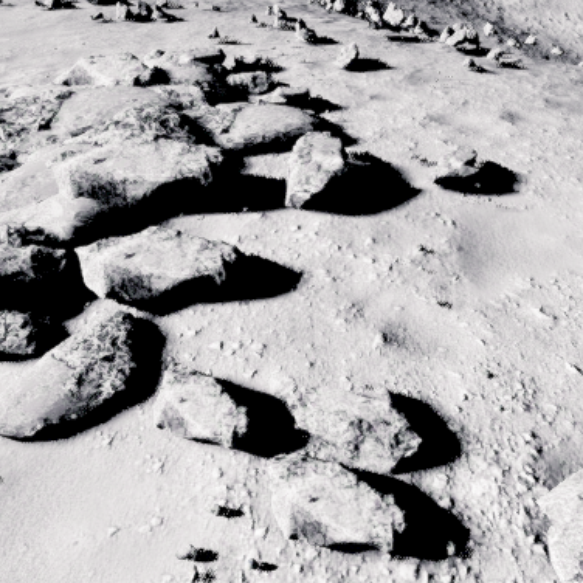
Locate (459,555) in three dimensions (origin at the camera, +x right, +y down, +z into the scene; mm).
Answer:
(766, 1204, 2090)

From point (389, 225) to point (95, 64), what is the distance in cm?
579

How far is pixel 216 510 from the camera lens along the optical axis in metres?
2.36

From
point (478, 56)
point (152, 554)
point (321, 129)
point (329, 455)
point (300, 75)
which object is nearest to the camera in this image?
point (152, 554)

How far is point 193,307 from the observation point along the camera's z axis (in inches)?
149

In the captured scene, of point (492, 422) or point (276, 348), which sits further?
point (276, 348)

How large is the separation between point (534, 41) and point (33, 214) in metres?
12.8

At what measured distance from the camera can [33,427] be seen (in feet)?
9.51

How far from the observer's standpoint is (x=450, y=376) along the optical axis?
2.95m

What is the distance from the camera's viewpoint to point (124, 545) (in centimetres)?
235

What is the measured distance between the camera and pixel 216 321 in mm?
3623

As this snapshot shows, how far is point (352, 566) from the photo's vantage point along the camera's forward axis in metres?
2.12

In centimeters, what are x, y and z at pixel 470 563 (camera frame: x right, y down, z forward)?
(81, 122, 206)

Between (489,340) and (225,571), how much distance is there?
2141 millimetres

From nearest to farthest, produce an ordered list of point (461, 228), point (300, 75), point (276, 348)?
point (276, 348)
point (461, 228)
point (300, 75)

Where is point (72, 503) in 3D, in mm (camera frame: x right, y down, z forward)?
(-1139, 1117, 2579)

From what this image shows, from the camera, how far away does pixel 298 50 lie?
10.3 m

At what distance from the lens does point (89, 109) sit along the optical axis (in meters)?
6.70

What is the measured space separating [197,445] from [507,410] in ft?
5.83

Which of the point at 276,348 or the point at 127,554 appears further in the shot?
the point at 276,348

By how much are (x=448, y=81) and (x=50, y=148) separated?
6.32 m

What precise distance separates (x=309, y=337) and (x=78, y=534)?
69.0 inches

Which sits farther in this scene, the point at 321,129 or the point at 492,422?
the point at 321,129
